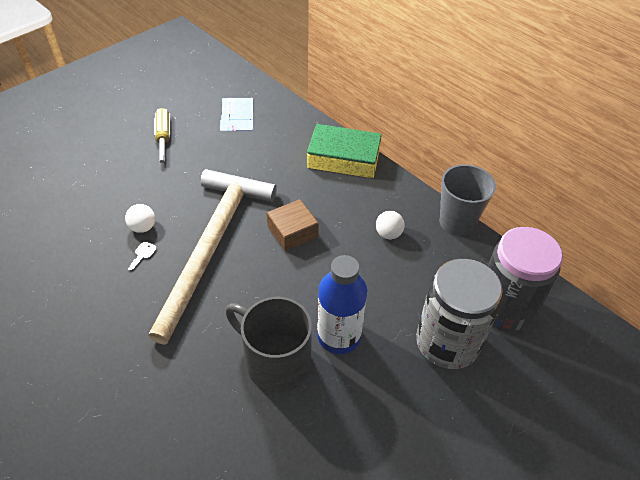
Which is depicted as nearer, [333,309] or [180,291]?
[333,309]

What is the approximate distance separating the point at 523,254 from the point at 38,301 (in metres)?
0.604

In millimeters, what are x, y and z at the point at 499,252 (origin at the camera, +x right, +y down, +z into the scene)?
(207, 14, 696)

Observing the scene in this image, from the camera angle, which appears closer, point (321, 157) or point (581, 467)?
point (581, 467)

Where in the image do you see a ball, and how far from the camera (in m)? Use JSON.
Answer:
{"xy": [390, 225], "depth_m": 0.823}

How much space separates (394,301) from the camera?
0.785 meters

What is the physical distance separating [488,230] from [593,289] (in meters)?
0.540

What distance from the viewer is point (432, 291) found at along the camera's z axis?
66.5cm

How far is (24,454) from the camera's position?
0.649 meters

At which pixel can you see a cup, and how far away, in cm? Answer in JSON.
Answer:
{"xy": [465, 187], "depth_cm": 85.9}

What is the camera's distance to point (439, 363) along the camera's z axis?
2.346 ft

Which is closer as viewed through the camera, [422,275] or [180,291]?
[180,291]

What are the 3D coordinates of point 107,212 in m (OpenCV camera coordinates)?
(-0.309, -0.040, 0.875)

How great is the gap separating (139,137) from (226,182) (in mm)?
201

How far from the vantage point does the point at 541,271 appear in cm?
67.0

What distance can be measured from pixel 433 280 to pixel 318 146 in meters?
0.336

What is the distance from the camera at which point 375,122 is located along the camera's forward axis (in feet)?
4.989

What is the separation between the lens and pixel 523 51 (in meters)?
1.095

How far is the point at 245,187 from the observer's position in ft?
2.889
